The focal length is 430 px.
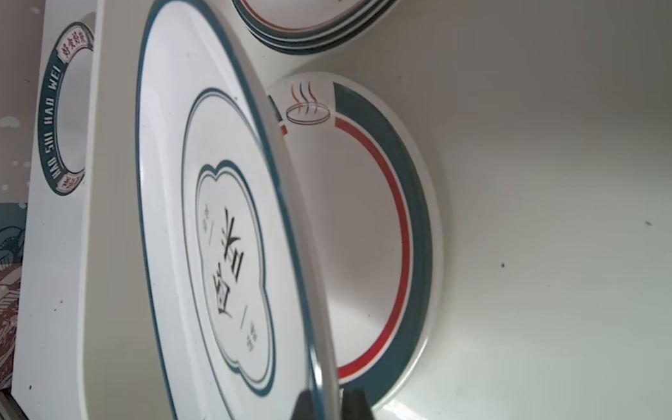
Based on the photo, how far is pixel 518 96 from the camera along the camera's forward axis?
185mm

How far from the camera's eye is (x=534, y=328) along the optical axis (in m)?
0.186

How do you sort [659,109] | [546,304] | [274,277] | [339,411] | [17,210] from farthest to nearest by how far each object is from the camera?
[17,210], [546,304], [659,109], [274,277], [339,411]

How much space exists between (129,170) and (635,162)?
0.267 m

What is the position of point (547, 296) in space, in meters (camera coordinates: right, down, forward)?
(0.086, 0.032, 0.182)

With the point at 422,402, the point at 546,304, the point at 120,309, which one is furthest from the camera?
the point at 120,309

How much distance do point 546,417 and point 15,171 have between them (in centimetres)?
75.0

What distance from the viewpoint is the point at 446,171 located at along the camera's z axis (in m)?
0.206

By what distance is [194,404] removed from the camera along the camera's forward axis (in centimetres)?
19.7

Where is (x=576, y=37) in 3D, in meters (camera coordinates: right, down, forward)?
(0.097, -0.065, 0.170)

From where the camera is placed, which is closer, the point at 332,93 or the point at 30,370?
the point at 332,93

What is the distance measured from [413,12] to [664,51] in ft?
0.355

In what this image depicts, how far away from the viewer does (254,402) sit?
15.1 centimetres

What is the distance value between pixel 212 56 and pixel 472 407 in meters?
0.176

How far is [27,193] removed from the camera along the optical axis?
668 mm

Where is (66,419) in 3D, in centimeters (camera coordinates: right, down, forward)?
(-30.6, 21.9, 51.5)

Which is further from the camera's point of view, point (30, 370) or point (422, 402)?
point (30, 370)

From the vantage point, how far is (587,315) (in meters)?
0.173

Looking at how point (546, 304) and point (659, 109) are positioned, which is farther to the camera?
point (546, 304)

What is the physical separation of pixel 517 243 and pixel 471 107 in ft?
0.195

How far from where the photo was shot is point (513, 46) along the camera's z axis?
185 millimetres

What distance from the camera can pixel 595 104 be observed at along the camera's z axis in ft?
0.549

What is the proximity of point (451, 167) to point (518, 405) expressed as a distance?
98 millimetres
